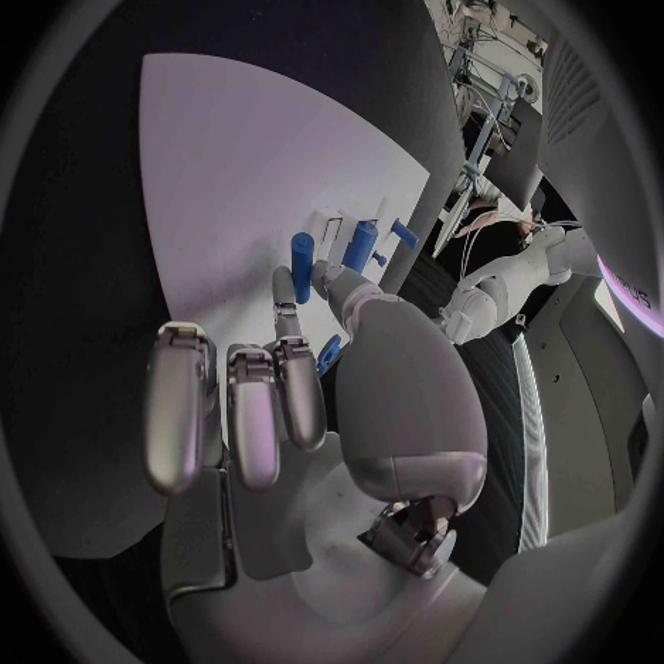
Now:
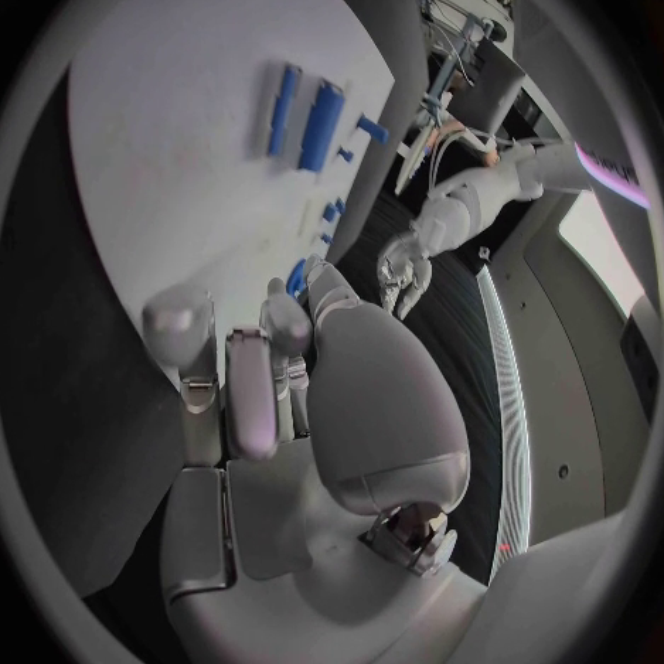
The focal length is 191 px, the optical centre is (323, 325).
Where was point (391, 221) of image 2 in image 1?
[427, 282]
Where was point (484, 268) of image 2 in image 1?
[521, 335]
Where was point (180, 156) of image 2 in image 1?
[244, 294]
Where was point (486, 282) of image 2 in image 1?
[521, 351]
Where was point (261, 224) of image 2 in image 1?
[302, 322]
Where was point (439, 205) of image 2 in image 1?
[468, 297]
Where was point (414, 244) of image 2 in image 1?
[439, 331]
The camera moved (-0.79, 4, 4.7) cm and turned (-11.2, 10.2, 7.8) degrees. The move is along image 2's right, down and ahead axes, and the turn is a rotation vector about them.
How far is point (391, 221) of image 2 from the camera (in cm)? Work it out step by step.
Same point in image 1: (427, 282)
Lens distortion: too large to triangulate
Estimated depth ≈ 174.5 cm
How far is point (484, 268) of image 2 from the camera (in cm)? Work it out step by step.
Same point in image 1: (521, 335)
Lens distortion: too large to triangulate
Estimated depth ≈ 219.8 cm
